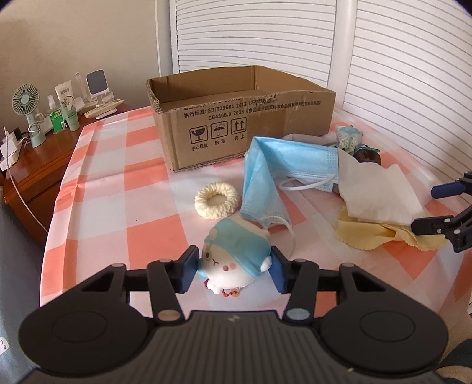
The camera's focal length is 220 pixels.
Camera depth of the small plush toy relative to the cream scrunchie: closer.
direction to move the blue face mask to reach the yellow cloth near (366, 236), left or right: right
Which way the yellow cloth near (366, 236) moves to reach the cardboard box near (209, 113), left or right in the image: left.
direction to move the cream scrunchie to reach the yellow cloth near (366, 236), left or right: right
For the small plush toy to get to the yellow cloth near (366, 236), it must be dragged across the image to the right.
